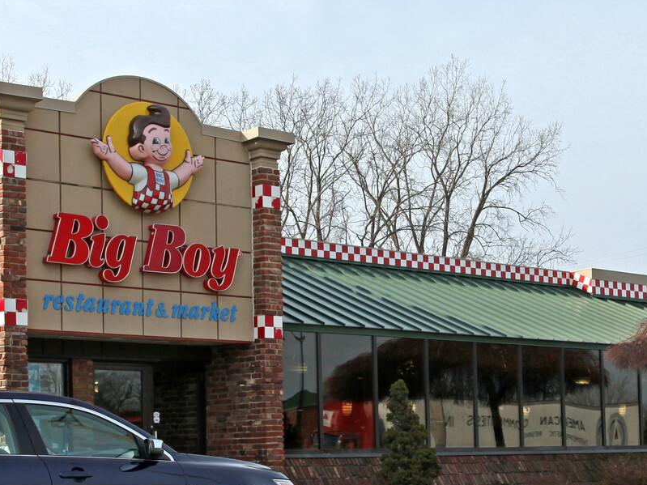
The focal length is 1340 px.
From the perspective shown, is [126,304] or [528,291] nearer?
[126,304]

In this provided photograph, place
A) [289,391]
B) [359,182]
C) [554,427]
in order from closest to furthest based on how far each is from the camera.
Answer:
[289,391] → [554,427] → [359,182]

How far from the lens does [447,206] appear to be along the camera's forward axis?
4814cm

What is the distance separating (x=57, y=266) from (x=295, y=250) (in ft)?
27.0

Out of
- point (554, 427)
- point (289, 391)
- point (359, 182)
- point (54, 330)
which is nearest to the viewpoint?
point (54, 330)

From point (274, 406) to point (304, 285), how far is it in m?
4.26

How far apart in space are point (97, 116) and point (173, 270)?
7.96ft

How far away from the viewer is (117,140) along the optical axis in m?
18.8

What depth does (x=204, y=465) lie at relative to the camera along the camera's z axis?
991cm

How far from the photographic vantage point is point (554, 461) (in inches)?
1006

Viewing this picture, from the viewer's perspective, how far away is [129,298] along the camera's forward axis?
18728mm

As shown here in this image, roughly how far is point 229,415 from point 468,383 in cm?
605

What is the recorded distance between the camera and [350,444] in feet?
73.6

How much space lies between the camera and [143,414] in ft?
67.3

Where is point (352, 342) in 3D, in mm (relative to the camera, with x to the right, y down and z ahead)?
(491, 1700, 22878)

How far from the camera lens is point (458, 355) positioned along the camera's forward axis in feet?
80.5

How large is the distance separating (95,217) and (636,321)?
1513 centimetres

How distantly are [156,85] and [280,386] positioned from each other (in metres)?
4.85

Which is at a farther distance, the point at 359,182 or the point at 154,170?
the point at 359,182

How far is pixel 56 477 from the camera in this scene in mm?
9007

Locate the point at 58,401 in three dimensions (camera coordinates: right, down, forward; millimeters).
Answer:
(-1896, 1135, 9492)

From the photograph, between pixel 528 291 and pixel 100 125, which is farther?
pixel 528 291

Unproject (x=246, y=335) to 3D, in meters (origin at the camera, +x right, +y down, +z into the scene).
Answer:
(-1.16, 1.40, 20.08)
